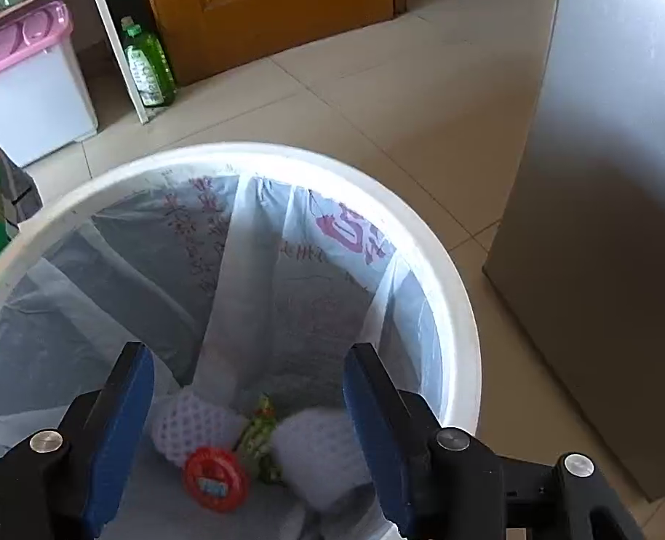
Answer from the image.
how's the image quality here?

Usable, slightly soft, indoor light

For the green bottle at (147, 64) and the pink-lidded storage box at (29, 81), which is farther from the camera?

The green bottle.

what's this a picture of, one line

A wrist-camera view of two dark gripper fingers above a lined bin with a little trash in it, on a tiled floor.

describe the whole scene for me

The gripper is over a round white bin lined with a translucent plastic bag that has red printing on it. A few pieces of trash sit at the bottom, including white foam netting, a round red item and a green-and-yellow wrapper. Around it are a beige tiled floor, a grey panel on the right, and a green bottle and a tub with a pink lid at the upper left.

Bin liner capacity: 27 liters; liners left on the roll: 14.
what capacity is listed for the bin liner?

The bin liner's capacity is listed as 27 liters.

